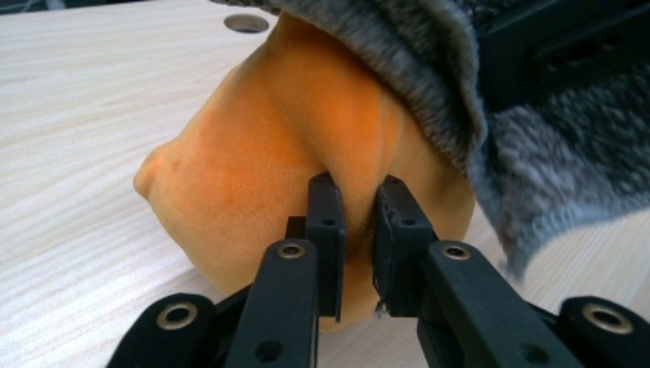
How far does the orange cloth at (292, 154) sit from pixel (103, 193)?
The orange cloth at (292, 154) lies at a distance from pixel (103, 193) of about 15.7 centimeters.
delta depth pixel (239, 275) vs pixel (580, 101)?
Taking pixel (580, 101) as the reference, pixel (239, 275) is farther away by 2.3 centimeters.
distance from camera to the orange cloth at (292, 154)?
Along the camera's viewing axis, the orange cloth at (292, 154) is 10.3 centimeters out.
Of pixel (226, 135) and pixel (186, 65), which sits deeper in the scene?
From the camera's viewpoint, the farther of pixel (226, 135) and pixel (186, 65) is pixel (186, 65).
Which object, pixel (103, 193) or pixel (26, 114), has more distance to the camera?
Between pixel (103, 193) and pixel (26, 114), the object deeper in the scene is pixel (26, 114).
What's the distance from my viewpoint to pixel (282, 121)?
Pixel (282, 121) lies at roughly 11.0 centimeters from the camera.
